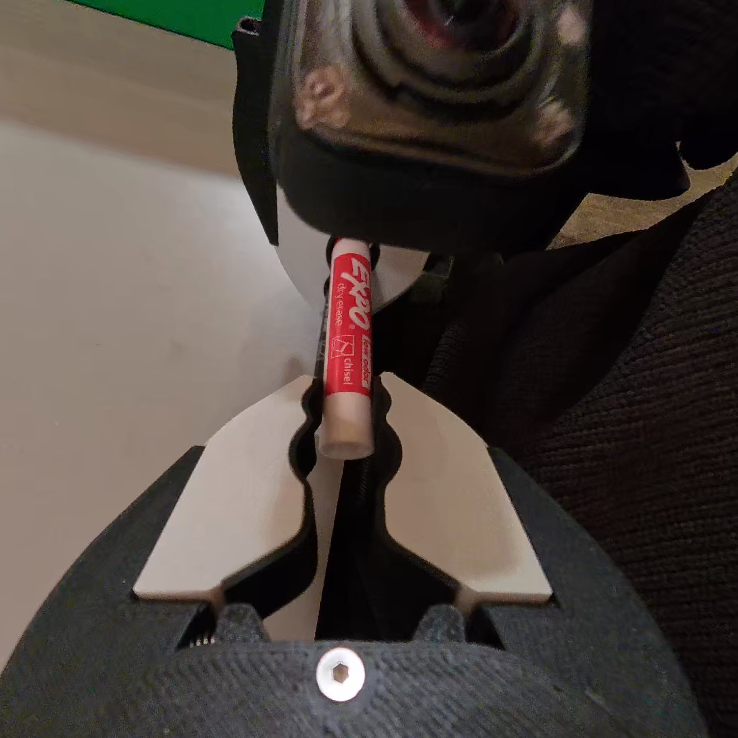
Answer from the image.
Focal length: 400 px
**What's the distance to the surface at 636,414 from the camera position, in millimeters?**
172 millimeters

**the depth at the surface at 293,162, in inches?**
2.2 inches

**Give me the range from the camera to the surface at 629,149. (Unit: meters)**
0.292 meters

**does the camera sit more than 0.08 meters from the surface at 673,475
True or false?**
true

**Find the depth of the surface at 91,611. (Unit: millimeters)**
55 millimeters

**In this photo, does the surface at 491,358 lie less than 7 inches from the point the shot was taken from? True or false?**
false

